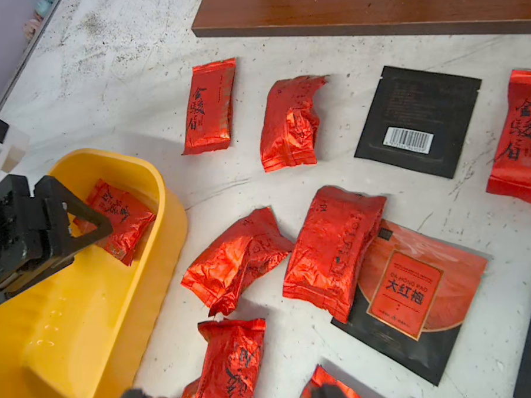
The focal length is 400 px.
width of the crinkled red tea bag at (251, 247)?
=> 0.05 m
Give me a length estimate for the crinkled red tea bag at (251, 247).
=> 0.09 m
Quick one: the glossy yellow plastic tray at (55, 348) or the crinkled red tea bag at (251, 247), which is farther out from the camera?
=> the glossy yellow plastic tray
